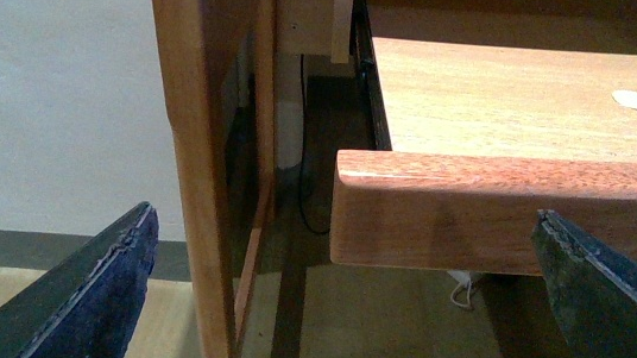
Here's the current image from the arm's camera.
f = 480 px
[request] Quick sanity check: is the desk leg at (197, 130) closer than 60 cm to the end effector tips?
[reply] yep
